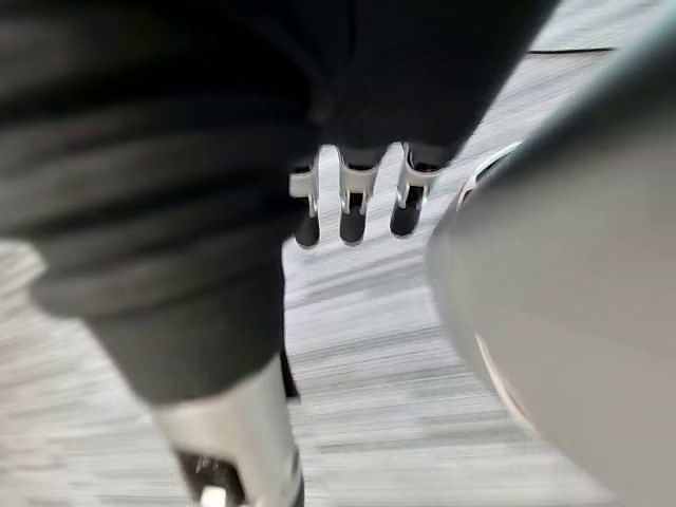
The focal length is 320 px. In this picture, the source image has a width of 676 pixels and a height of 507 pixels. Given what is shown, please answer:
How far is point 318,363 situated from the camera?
2.120 feet

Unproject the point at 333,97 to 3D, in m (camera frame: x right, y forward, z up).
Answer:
(0.001, 0.063, 0.034)

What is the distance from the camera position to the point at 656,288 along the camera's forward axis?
0.092 metres

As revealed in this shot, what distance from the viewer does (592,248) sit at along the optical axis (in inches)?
4.05

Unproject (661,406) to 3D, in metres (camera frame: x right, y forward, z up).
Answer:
(0.121, 0.115, -0.050)

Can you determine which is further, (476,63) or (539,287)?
(539,287)

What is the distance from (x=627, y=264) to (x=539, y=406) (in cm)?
10.4

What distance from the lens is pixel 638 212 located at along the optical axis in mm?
87

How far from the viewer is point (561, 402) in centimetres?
15.3

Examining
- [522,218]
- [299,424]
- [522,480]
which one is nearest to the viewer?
[522,218]

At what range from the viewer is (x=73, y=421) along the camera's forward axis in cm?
97.9

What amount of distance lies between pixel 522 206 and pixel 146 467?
106.9 cm

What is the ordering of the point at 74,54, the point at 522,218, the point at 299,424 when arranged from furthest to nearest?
the point at 299,424, the point at 522,218, the point at 74,54

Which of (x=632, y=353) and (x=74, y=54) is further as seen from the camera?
(x=632, y=353)

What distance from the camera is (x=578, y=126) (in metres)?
0.102

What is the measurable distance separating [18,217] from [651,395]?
18.3cm

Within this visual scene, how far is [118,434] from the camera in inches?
35.13

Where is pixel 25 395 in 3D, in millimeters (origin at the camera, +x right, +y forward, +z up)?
(-1055, 1104, -445)

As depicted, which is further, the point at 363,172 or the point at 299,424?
the point at 299,424

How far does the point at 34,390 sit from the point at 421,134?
58.97 inches

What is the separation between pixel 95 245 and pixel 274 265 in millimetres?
28

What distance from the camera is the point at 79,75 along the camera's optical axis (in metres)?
0.036

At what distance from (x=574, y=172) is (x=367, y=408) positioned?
581 mm
